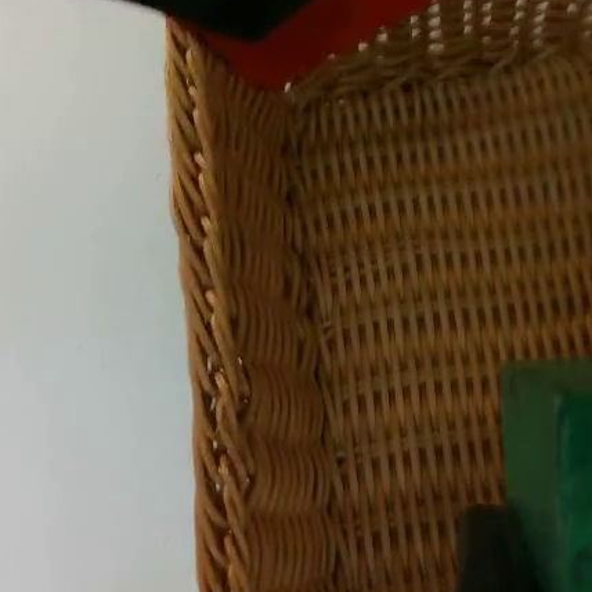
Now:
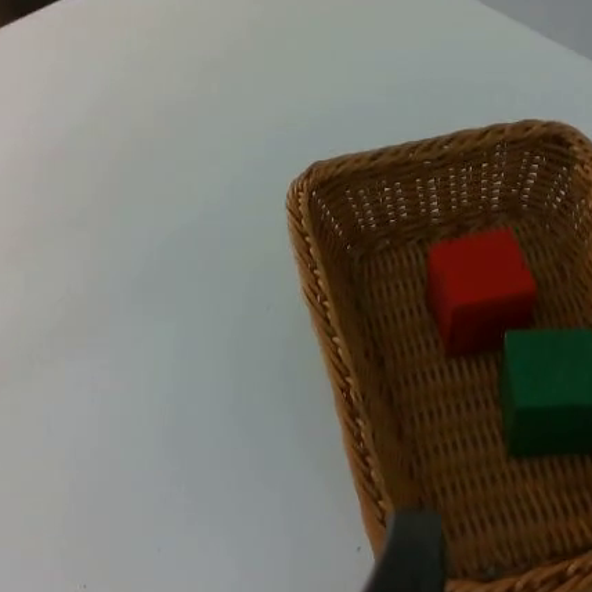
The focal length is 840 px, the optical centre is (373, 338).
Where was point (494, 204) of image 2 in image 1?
[536, 27]
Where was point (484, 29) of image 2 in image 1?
out of view
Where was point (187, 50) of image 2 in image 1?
out of view
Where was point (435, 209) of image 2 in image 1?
[435, 30]
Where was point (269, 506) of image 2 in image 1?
[112, 521]
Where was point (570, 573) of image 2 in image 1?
out of view
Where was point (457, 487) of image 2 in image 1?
[398, 533]
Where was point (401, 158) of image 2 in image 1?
out of view
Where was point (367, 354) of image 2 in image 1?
[287, 290]
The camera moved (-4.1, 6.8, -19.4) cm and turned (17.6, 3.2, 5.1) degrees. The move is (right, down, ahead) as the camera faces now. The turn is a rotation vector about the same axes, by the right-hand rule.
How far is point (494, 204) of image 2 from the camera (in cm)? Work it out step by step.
Match in image 1: (536, 27)
Lens distortion: small
Corrected for the turn = (536, 27) rotated by (-17.6, -3.2, -5.1) degrees = (464, 289)
Shift in y = 289 - 204 = 85 px
Pixels from centre = 289 - 338 = -49 px
Depth = (focal length · move down - pixels from centre · move ahead) / shift = (840 · 6.8 - (-49) · (-19.4)) / 85 = (5712 - 950.6) / 85 = 4761.4 / 85 = 56.0 cm
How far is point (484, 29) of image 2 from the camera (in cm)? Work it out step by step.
Match in image 1: out of view, so can't triangulate
Depth by eye ≈ 70.9 cm
